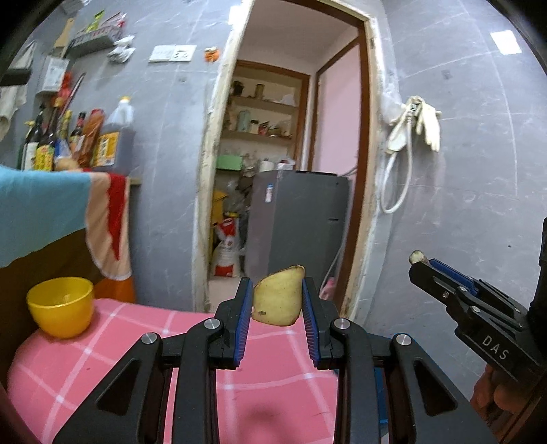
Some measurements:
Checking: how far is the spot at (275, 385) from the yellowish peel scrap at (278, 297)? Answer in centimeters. 19.8 centimetres
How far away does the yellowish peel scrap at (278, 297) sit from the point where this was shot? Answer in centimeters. 10.8 centimetres
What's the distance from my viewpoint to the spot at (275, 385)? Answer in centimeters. 21.8 centimetres
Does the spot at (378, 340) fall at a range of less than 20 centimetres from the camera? Yes
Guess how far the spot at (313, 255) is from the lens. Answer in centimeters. 127.1 centimetres
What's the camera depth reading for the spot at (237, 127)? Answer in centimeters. 182.9 centimetres
